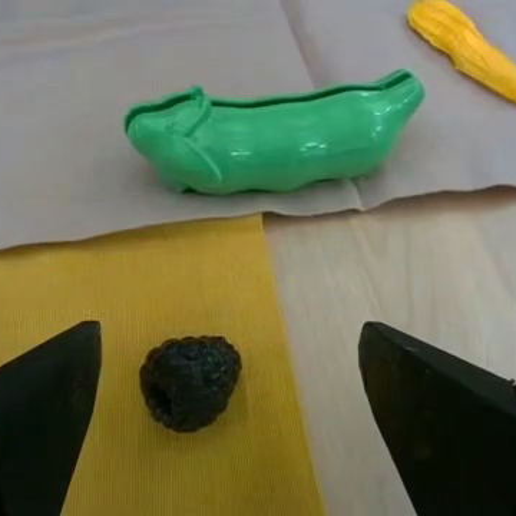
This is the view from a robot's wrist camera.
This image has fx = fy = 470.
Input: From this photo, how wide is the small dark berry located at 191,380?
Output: 2.5 cm
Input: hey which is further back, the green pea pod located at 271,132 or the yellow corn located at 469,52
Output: the yellow corn
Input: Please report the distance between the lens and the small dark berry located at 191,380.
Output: 11.2 cm
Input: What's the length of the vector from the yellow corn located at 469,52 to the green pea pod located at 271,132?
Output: 11.3 cm
